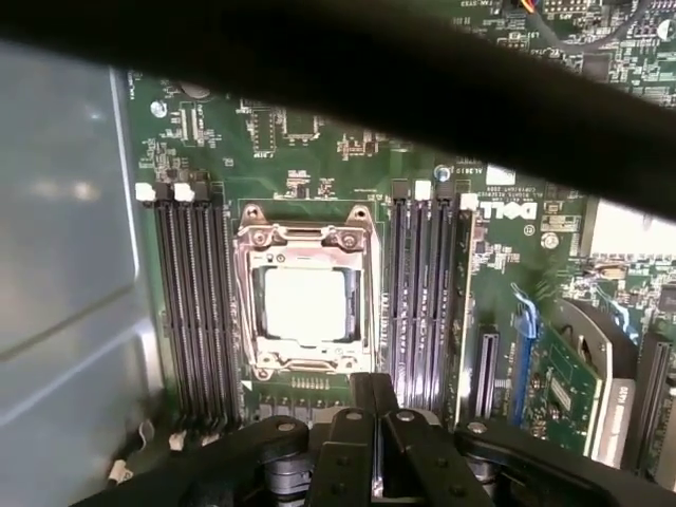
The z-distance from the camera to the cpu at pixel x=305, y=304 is 8.6 in.
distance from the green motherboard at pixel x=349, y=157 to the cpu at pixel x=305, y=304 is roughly 3.1 in
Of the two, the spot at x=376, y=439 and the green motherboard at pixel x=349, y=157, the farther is the green motherboard at pixel x=349, y=157.
